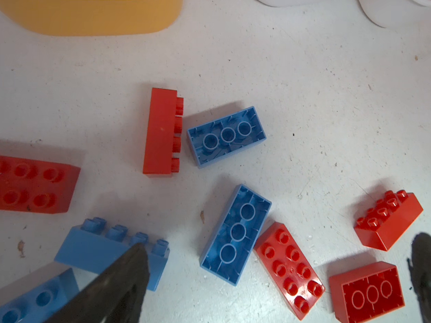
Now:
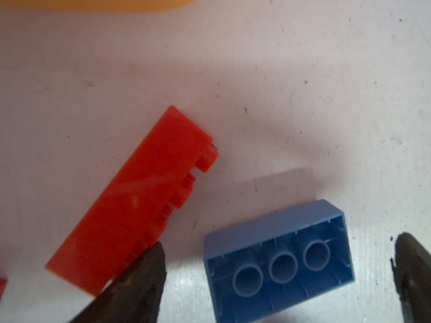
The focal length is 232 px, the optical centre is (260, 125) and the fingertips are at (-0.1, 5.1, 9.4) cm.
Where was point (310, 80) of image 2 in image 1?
[231, 59]
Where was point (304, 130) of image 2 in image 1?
[232, 82]
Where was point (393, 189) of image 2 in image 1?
[288, 109]
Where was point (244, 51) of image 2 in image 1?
[194, 48]
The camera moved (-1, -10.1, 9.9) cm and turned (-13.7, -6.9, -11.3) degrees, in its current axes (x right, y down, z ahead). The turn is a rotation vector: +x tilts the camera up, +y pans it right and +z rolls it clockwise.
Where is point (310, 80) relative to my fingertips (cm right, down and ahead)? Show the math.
Same point in image 1: (231, 59)
Lens distortion: small
Corrected for the turn = (231, 59) rotated by (13.7, 6.9, 11.3) degrees = (278, -8)
Parallax in y = -8 - 80 = -88 px
Pixels from centre = -8 - 125 = -133 px
Depth = (focal length * move down - pixels from centre * move ahead) / parallax = (232 * (-10.1) - (-133) * 9.9) / (-88) = (-2343.2 - (-1316.7)) / (-88) = -1026.5 / (-88) = 11.7 cm
Right of the camera: about 2.5 cm
Down from the camera: about -2.1 cm
From the fingertips = (right, down, depth) - fingertips = (2.5, -2.1, 11.7) - (-0.1, 5.1, 9.4) = (2.6, -7.2, 2.3) cm
Is that point where the fingertips would close? no
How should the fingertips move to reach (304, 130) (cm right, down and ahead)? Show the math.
Same point in image 1: (232, 82)
Lens distortion: small
Corrected for the turn = (232, 82) rotated by (13.7, 6.9, 11.3) degrees = (274, 19)
Parallax in y = 19 - 130 = -111 px
Pixels from centre = 19 - 125 = -106 px
Depth = (focal length * move down - pixels from centre * move ahead) / parallax = (232 * (-10.1) - (-106) * 9.9) / (-111) = (-2343.2 - (-1049.4)) / (-111) = -1293.8 / (-111) = 11.7 cm
Right of the camera = (x - centre x) * depth / focal length = (304 - 260) * 11.7 / 232 = 2.2 cm
Down from the camera = (y - centre y) * depth / focal length = (130 - 125) * 11.7 / 232 = 0.3 cm
From the fingertips = (right, down, depth) - fingertips = (2.2, 0.3, 11.7) - (-0.1, 5.1, 9.4) = (2.3, -4.8, 2.3) cm
Is that point where the fingertips would close? no
